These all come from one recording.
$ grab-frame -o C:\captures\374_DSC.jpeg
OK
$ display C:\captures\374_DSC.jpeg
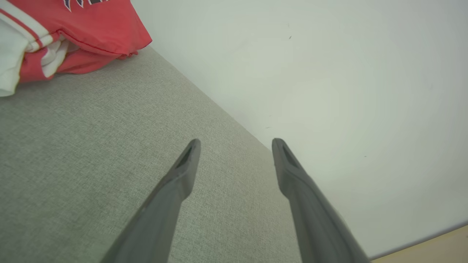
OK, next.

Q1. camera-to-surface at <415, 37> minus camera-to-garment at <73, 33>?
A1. It's 0.321 metres farther away.

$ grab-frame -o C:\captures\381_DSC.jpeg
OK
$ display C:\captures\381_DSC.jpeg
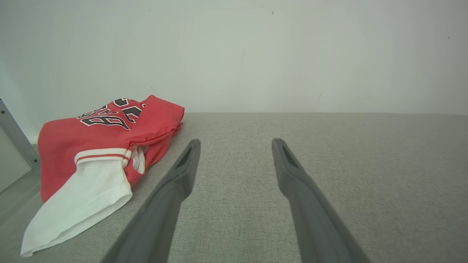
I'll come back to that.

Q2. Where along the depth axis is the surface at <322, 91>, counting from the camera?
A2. 0.598 metres, roughly.

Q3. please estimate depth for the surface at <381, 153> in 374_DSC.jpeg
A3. About 0.708 metres from the camera.

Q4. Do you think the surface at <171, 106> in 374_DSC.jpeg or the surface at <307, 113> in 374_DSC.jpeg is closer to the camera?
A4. The surface at <171, 106> in 374_DSC.jpeg.

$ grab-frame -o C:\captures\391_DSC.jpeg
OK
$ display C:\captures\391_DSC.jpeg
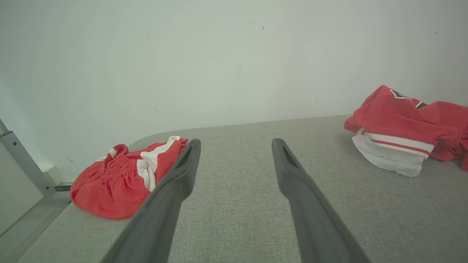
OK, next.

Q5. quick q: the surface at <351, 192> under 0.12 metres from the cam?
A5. No.

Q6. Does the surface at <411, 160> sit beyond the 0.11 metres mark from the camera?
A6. Yes.

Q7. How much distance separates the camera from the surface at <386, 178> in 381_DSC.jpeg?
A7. Roughly 0.242 metres.

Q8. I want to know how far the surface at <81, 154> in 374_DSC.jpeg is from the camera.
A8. About 0.159 metres.

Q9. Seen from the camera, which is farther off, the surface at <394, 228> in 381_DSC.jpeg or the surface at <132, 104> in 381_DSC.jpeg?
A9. The surface at <132, 104> in 381_DSC.jpeg is the more distant one.

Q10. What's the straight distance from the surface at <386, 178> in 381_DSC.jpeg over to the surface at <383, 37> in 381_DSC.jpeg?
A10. Around 0.515 metres, point to point.

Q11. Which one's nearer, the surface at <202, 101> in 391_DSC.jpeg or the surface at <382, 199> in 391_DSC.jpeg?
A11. It's the surface at <382, 199> in 391_DSC.jpeg.

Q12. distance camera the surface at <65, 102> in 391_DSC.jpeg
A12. 0.634 metres.

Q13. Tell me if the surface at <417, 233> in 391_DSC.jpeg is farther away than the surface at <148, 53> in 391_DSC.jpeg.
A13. No.

